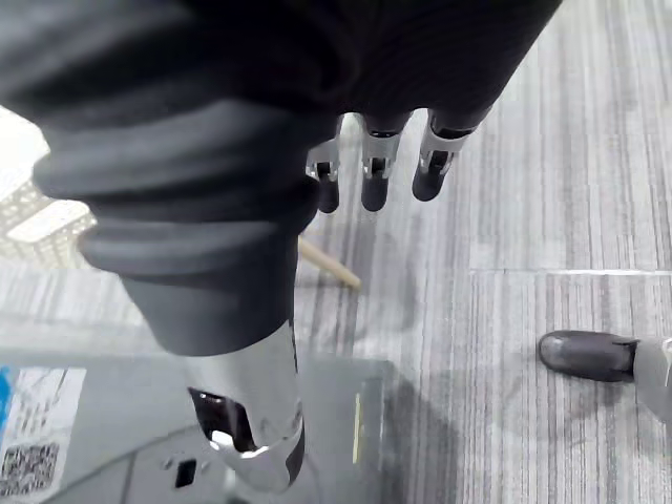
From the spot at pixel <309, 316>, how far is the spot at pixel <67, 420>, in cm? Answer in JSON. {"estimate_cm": 56.3}
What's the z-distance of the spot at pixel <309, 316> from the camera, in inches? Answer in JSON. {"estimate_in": 28.1}
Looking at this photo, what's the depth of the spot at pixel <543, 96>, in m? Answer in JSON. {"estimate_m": 0.614}
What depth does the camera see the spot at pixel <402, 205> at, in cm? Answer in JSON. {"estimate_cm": 68.2}
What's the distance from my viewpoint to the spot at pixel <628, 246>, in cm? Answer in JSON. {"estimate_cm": 50.1}
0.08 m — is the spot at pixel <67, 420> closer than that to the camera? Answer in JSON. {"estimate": false}
